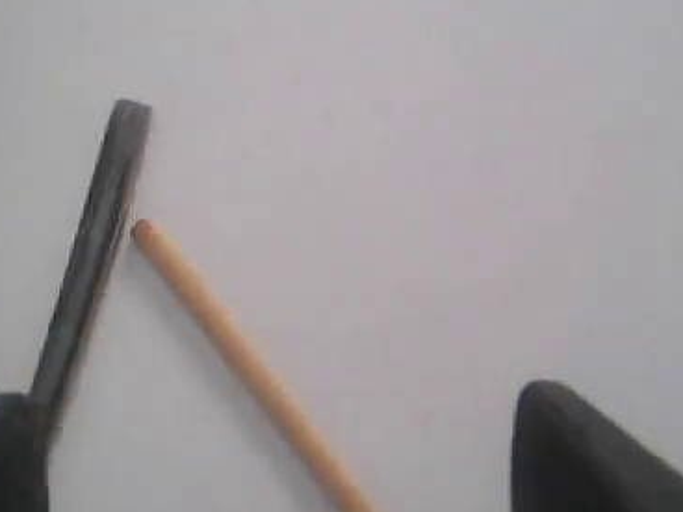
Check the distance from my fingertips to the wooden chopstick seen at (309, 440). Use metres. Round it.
0.13 metres

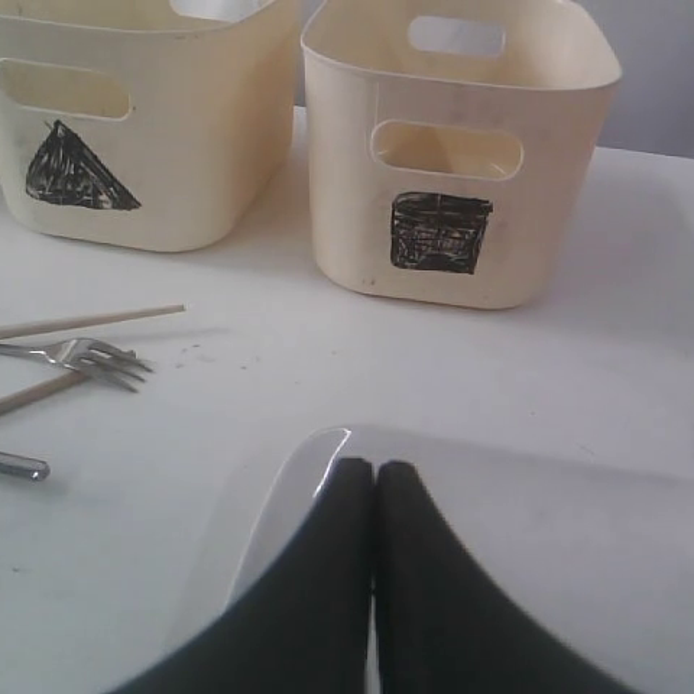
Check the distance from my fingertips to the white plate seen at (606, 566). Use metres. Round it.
0.23 metres

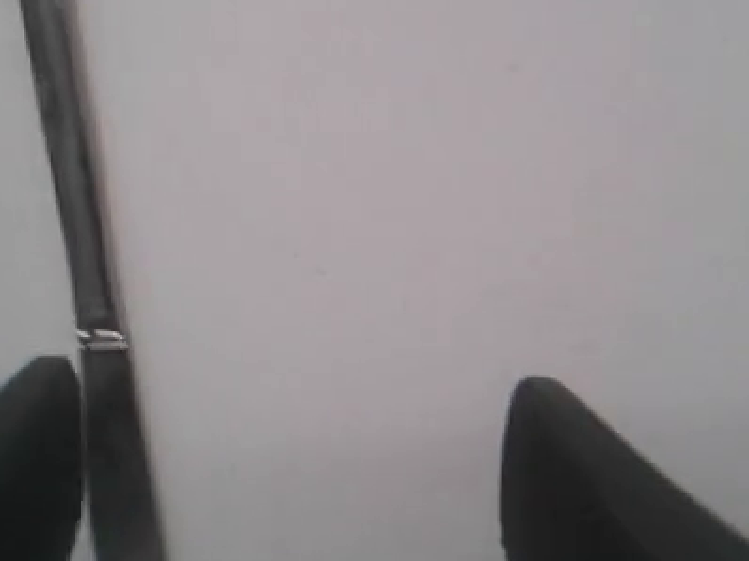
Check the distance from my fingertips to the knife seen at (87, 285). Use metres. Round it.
0.12 metres

